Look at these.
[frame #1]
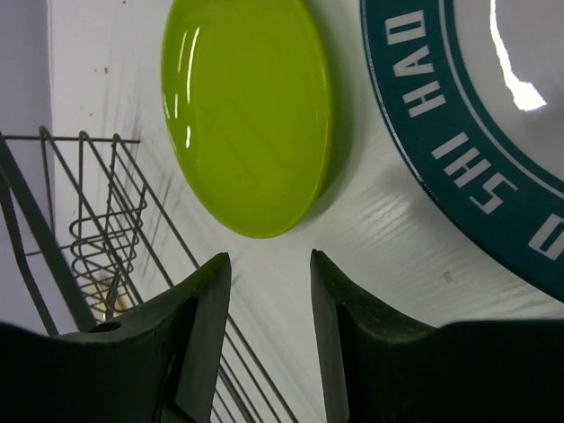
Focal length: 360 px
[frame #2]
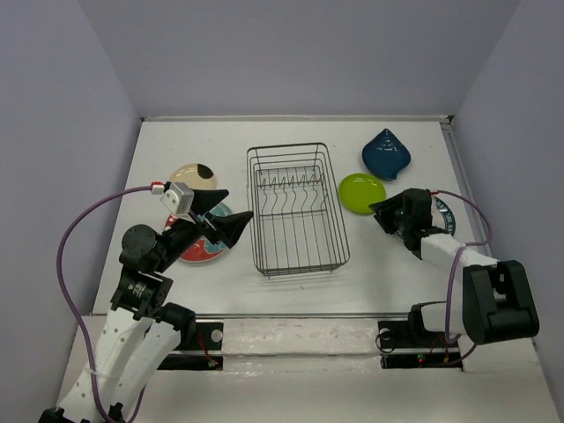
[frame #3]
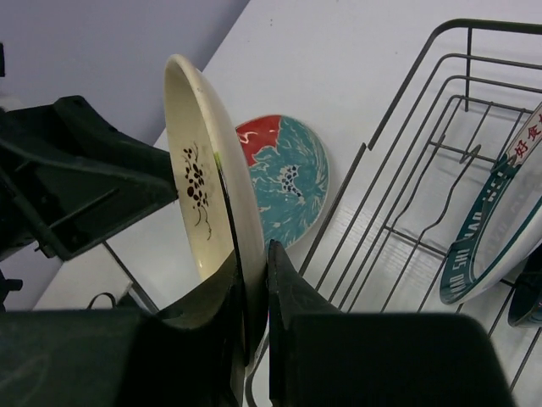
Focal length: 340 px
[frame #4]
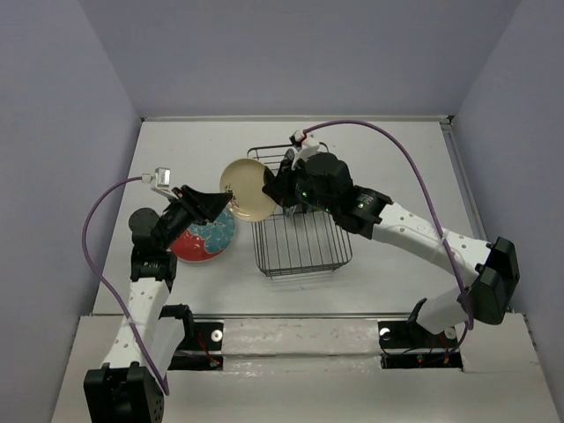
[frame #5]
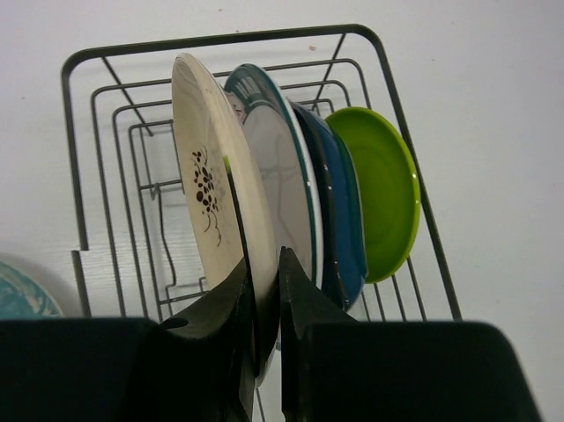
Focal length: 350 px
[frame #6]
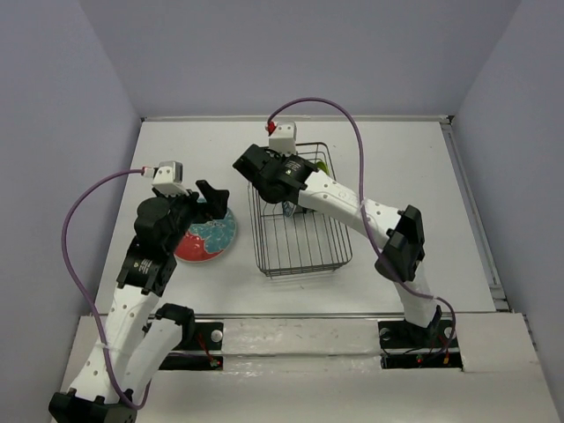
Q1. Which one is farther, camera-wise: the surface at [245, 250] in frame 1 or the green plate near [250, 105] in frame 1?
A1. the surface at [245, 250] in frame 1

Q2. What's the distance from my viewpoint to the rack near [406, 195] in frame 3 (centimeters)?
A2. 38.6 centimetres

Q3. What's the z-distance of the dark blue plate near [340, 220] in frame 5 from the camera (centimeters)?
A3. 22.3 centimetres

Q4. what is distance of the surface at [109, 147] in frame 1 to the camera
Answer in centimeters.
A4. 40.8 centimetres

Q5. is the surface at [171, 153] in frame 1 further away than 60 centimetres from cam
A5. no

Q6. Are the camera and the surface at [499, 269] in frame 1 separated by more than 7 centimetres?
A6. yes

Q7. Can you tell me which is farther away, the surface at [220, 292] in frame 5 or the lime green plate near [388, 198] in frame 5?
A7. the lime green plate near [388, 198] in frame 5

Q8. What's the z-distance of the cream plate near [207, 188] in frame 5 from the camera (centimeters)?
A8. 21.6 centimetres

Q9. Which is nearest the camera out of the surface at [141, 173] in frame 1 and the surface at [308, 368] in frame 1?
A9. the surface at [308, 368] in frame 1

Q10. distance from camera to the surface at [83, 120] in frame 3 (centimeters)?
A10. 24.2 centimetres

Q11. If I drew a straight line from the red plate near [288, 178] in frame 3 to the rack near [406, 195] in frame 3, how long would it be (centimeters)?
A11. 15.4 centimetres

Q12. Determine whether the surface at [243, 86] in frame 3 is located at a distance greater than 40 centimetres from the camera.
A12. yes

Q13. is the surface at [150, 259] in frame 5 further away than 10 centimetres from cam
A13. yes

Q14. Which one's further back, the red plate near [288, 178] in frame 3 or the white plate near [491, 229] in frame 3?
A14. the red plate

